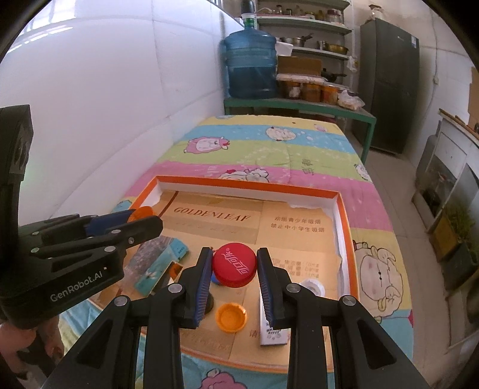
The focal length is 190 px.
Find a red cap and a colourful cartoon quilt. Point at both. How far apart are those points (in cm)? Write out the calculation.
Red cap: at (233, 261), depth ~ 11.4 cm
Colourful cartoon quilt: at (296, 151), depth ~ 39.9 cm
Offset in the image plane ~ 21.2 cm
Depth offset = 39.9 - 11.4 = 28.5 cm
Distance = sqrt(offset in the image plane**2 + depth offset**2) = sqrt(21.2**2 + 28.5**2) = 35.5 cm
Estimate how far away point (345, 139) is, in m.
0.463
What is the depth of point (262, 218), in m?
0.252
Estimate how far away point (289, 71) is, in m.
0.773
